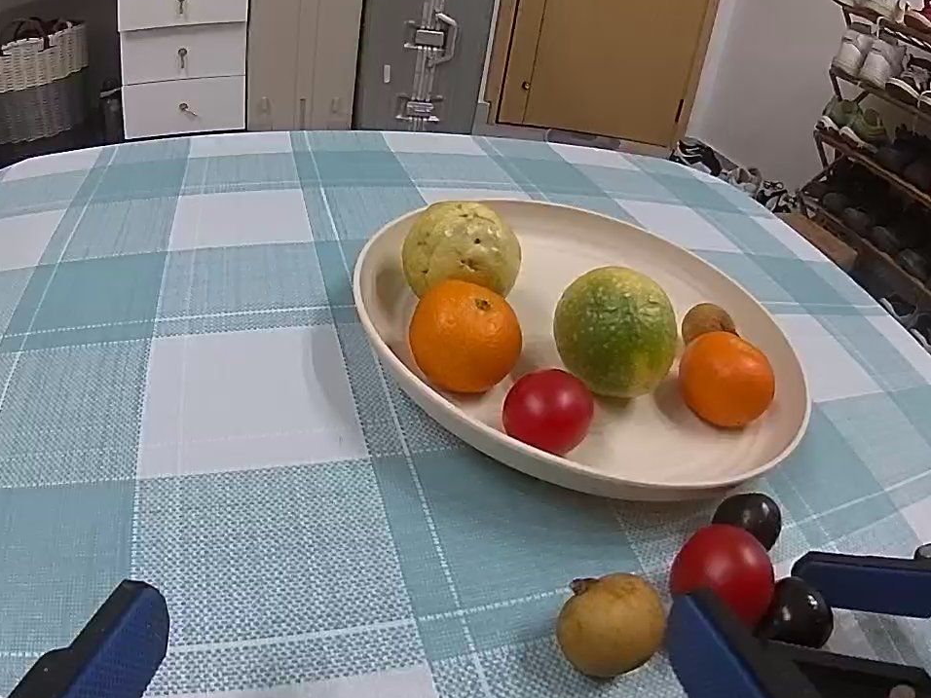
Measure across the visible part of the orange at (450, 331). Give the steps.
True span: about 4.3 cm
Edges: (414, 313), (514, 363)
Apparent span = sqrt((514 - 414)^2 + (363 - 313)^2) = 112 px
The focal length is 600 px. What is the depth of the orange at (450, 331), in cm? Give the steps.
Depth = focal length * true span / apparent span = 600 * 4.3 / 112 = 23.0 cm
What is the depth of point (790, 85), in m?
1.760
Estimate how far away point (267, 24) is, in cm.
139.2
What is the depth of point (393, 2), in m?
1.373
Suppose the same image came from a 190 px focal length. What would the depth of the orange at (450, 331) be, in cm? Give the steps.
Depth = focal length * true span / apparent span = 190 * 4.3 / 112 = 7.3 cm
